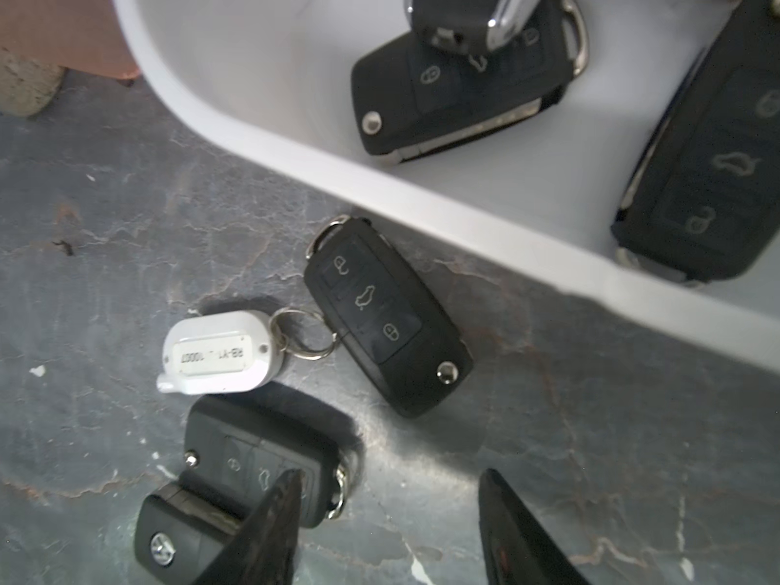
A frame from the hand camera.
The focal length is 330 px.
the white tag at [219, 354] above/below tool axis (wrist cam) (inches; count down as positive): -0.4
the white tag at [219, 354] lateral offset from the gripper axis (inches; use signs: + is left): +2.7
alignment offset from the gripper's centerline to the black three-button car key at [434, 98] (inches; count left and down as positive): (-0.5, -3.6)
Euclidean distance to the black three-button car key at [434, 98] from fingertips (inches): 4.1
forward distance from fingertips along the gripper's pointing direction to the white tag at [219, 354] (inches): 1.7
